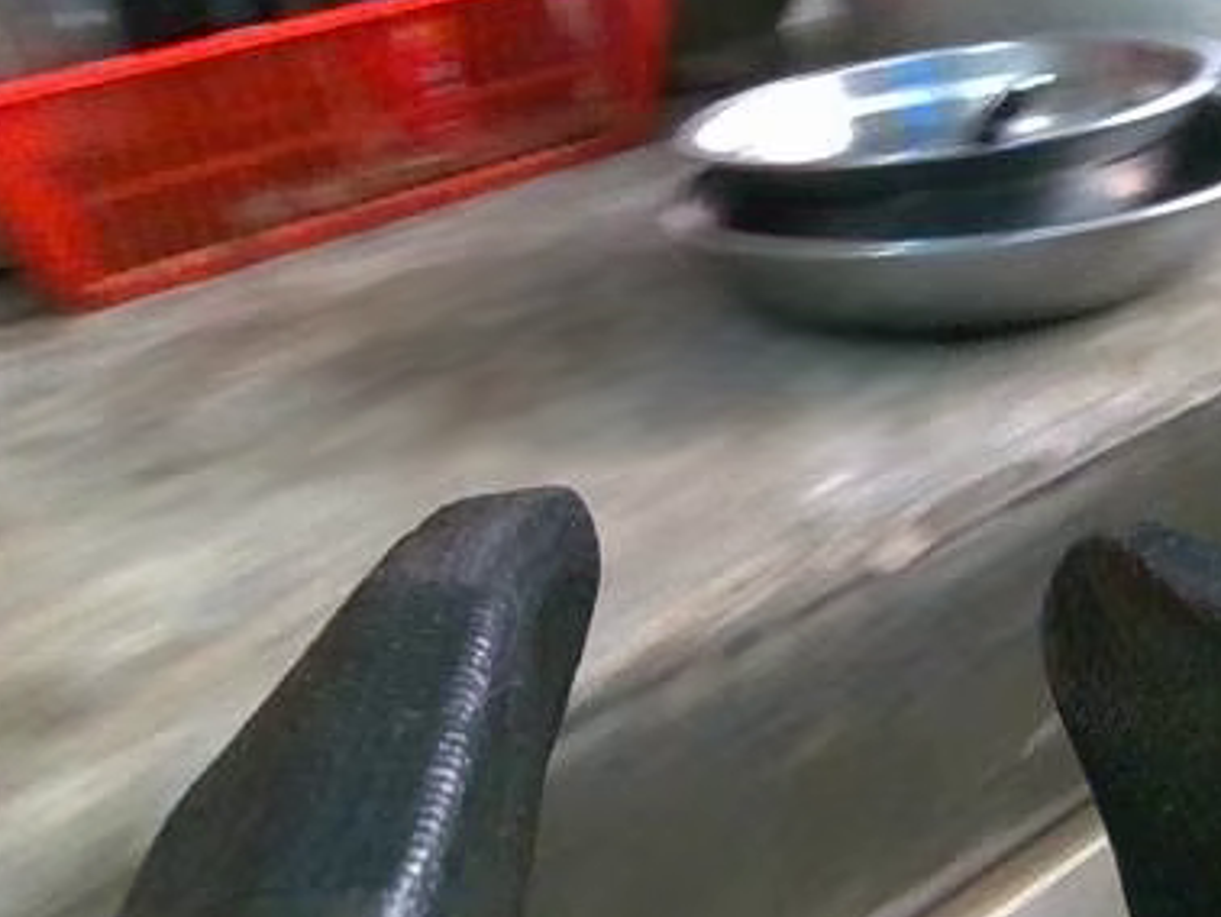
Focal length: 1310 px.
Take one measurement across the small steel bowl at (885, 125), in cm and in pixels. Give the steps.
True span ≈ 13.3 cm
Endpoints: (680, 149), (1216, 89)
Span in pixels = √((1216 - 680)² + (149 - 89)²) = 539 px
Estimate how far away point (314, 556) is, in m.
0.26
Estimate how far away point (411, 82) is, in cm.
50.1
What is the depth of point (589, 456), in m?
0.28
